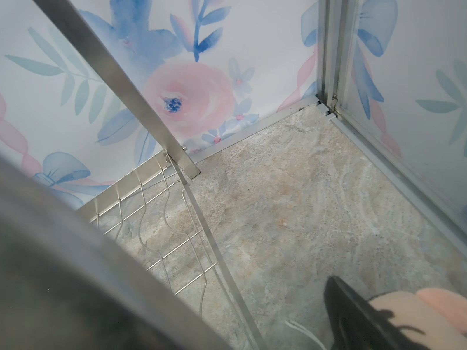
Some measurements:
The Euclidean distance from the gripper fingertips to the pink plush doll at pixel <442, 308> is 14 cm.
